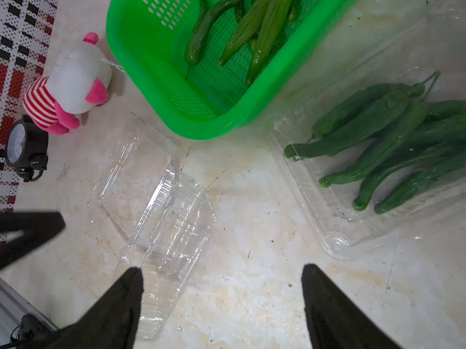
the pink-and-white plush relative to the jaws, all three axes please
=> Shift 276 mm left, 11 mm up and 324 mm forward.
Work out whether, in its camera frame, the gripper shifts up or down to point straight at the green basket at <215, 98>.
=> Camera frame says up.
Give me the side offset to the green basket, measured from the fingertips.
=> Looks like 5 mm left.
Is the container at <155, 204> less than 400 mm from the gripper's fingertips? Return a boolean.
=> True
How far does the TCP still need to travel forward to reach the level of the green basket?
=> Estimated 255 mm.
